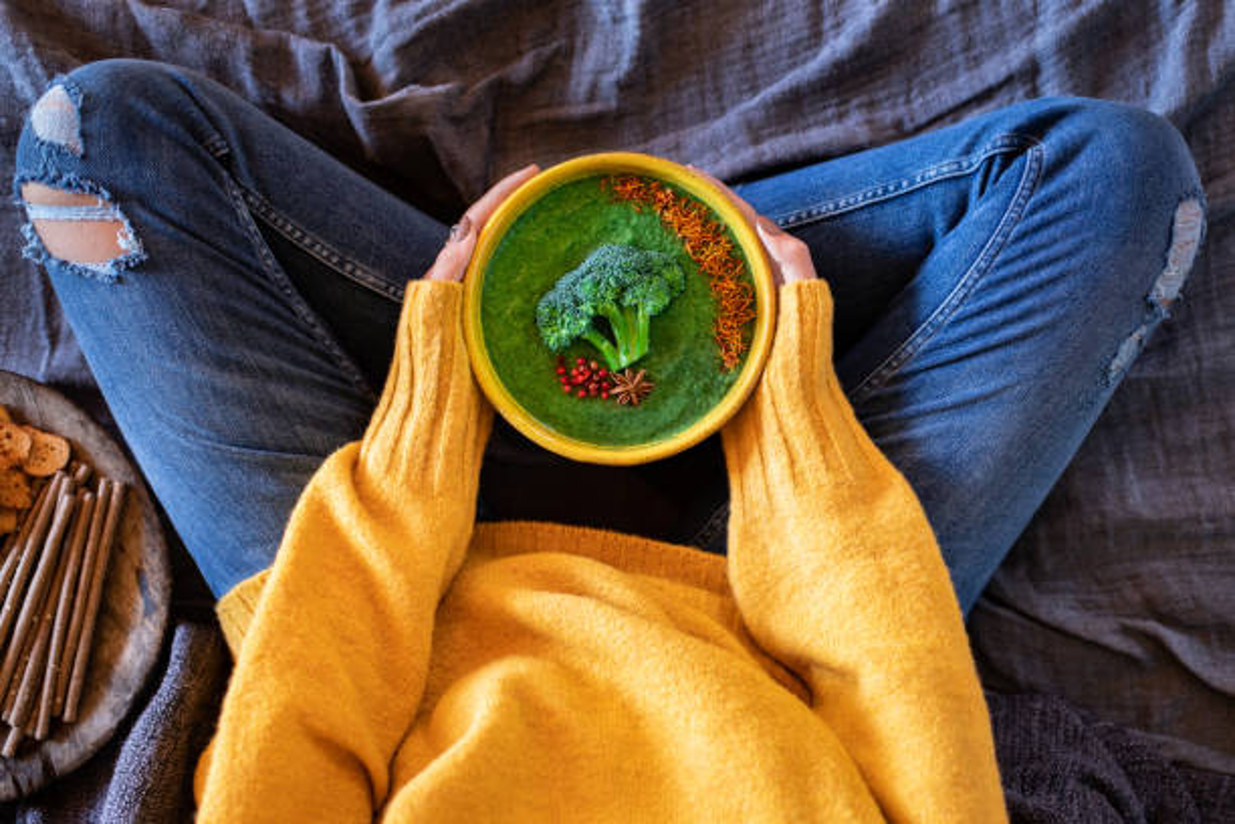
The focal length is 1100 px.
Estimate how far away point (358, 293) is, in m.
0.639
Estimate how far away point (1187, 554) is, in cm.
70.5
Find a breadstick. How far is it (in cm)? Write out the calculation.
Position in the image: (63, 610)
Edges: (41, 740), (87, 491)
Apparent size = √((87 − 41)² + (740 − 491)²) = 253 px
True size ≈ 15.1 cm
Distance from the camera = focal length × true size / apparent size = 1100 × 15.1 / 253 = 65.7 cm
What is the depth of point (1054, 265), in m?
0.606
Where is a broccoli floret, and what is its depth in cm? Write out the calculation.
Position in the image: (612, 301)
Edges: (541, 336), (681, 267)
Apparent size = √((681 − 541)² + (336 − 267)²) = 156 px
True size ≈ 8.0 cm
Distance from the camera = focal length × true size / apparent size = 1100 × 8.0 / 156 = 56.4 cm
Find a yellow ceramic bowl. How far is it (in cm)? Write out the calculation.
Position in the image: (586, 172)
Edges: (566, 455), (666, 160)
Apparent size = √((666 − 566)² + (455 − 160)²) = 311 px
True size ≈ 16.4 cm
Distance from the camera = focal length × true size / apparent size = 1100 × 16.4 / 311 = 58.0 cm
